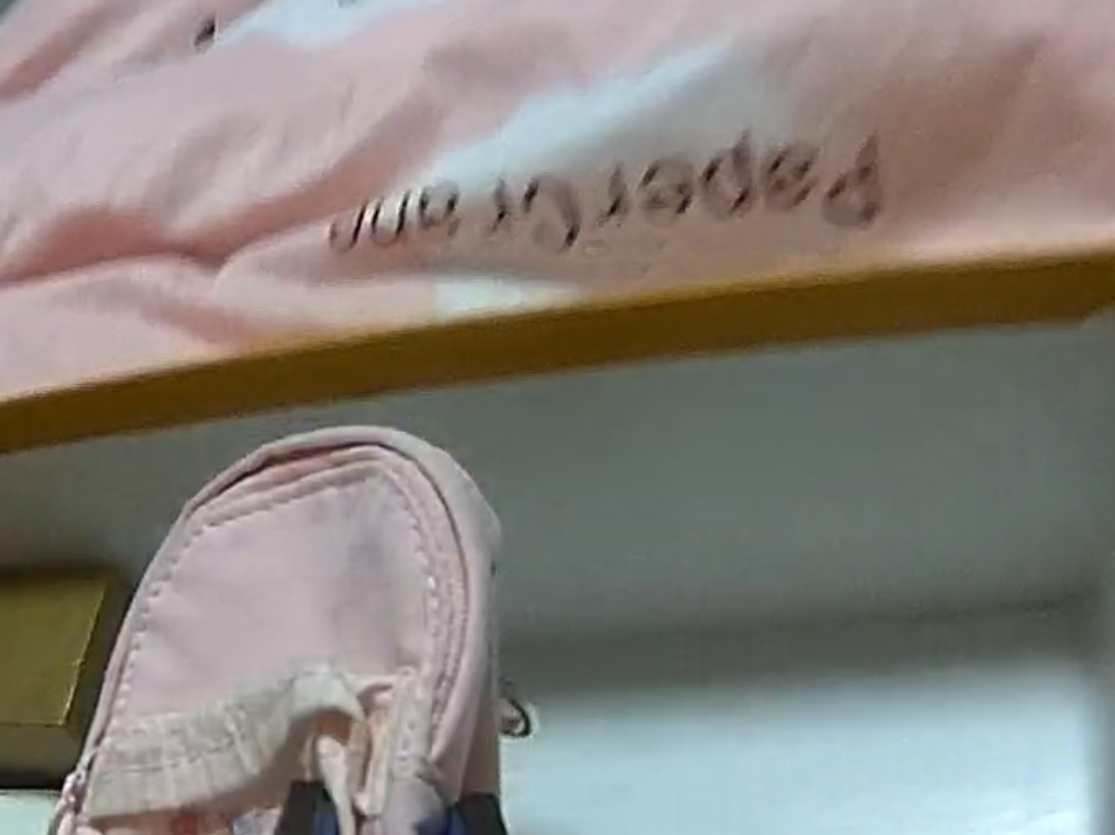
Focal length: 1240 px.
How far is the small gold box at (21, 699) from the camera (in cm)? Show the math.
Physical size ≈ 5.2 cm
Opposite edges: (21, 574), (21, 782)
Apparent size = 782 - 574 = 208 px
Depth = focal length * physical size / apparent size = 1240 * 5.2 / 208 = 31.0 cm
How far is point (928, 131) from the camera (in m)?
0.30
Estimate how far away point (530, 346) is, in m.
0.22
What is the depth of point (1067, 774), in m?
0.24
